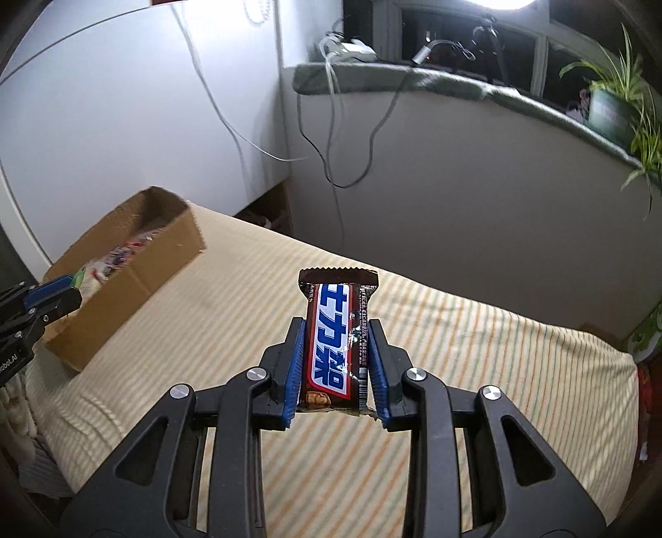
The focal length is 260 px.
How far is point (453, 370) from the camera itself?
18.5 cm

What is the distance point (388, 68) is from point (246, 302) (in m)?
0.472

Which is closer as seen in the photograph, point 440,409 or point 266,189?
point 440,409

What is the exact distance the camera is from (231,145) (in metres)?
0.487

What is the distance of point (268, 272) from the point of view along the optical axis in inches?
10.65

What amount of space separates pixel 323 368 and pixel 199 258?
0.852 ft

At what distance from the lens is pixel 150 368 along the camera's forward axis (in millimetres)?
186

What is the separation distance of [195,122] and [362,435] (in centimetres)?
53.9

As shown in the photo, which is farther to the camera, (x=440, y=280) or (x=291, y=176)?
(x=291, y=176)

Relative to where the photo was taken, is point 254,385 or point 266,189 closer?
point 254,385

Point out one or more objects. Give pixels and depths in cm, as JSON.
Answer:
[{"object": "striped cloth", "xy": [455, 331], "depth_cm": 21.0}, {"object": "brown chocolate bar", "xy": [335, 339], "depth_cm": 10.5}, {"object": "box", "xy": [157, 248], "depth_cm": 23.4}]

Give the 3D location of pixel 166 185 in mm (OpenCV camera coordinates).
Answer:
(-313, -144, 393)

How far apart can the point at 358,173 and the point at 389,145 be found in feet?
0.358

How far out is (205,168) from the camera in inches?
17.99

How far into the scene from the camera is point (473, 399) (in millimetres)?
68

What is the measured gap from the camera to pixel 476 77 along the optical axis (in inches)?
15.45

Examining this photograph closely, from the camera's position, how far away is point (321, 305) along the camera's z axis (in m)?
0.117

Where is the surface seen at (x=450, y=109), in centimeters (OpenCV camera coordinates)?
(21.5, -27.7, 37.1)
